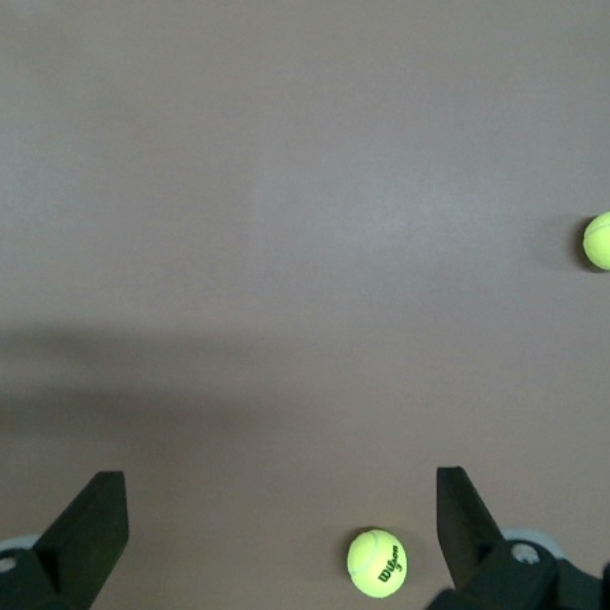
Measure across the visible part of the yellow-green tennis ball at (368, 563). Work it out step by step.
True size ≈ 6.5 cm
Edges: (347, 563), (405, 563)
Size in pixels = 405 - 347 = 58 px
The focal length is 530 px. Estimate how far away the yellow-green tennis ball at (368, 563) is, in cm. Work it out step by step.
Distance = focal length · true size / size in pixels = 530 · 6.5 / 58 = 59.4 cm
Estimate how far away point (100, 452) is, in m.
0.63
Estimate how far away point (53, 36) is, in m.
0.61
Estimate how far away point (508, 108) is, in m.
0.60
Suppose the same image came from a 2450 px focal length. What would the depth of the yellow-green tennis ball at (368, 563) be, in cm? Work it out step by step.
Distance = focal length · true size / size in pixels = 2450 · 6.5 / 58 = 274.6 cm
